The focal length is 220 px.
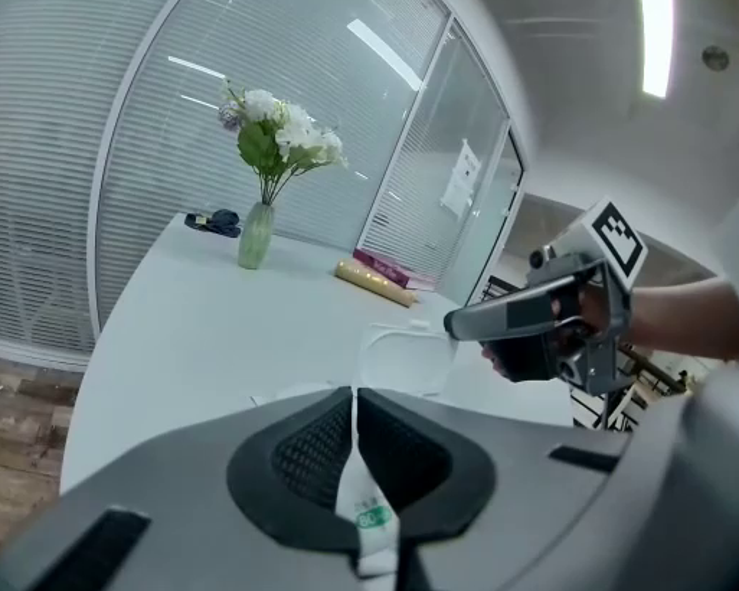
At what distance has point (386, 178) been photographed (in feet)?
3.340

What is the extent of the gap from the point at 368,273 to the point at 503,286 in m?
3.032

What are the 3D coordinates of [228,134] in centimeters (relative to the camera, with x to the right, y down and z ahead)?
(-47.4, -54.5, 54.1)

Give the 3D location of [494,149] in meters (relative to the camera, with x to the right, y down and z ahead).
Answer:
(1.150, -1.290, 1.584)

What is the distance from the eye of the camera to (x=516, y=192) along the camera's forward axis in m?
2.312

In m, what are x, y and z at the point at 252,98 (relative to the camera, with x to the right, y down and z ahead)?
(-0.155, -0.267, 0.205)

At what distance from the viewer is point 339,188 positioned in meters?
0.903

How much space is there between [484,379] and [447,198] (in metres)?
1.426

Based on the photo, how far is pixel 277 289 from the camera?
1.178ft

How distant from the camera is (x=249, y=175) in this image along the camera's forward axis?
655 millimetres

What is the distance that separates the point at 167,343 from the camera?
0.489ft

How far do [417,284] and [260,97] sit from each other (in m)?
0.532

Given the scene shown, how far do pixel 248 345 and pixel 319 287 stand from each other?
0.847 ft

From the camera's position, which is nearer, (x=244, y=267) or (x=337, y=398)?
(x=337, y=398)

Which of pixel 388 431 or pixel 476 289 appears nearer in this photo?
pixel 388 431

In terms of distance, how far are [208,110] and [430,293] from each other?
1.078 metres

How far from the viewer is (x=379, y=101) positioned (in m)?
0.798

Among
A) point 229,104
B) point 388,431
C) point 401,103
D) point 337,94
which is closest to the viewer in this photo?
point 388,431

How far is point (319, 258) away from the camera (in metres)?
0.703

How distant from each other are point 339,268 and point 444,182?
119.6 cm

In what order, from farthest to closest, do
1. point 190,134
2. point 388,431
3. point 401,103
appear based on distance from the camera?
point 401,103
point 190,134
point 388,431

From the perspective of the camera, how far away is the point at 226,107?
0.236 m

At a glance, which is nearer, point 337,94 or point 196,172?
point 196,172
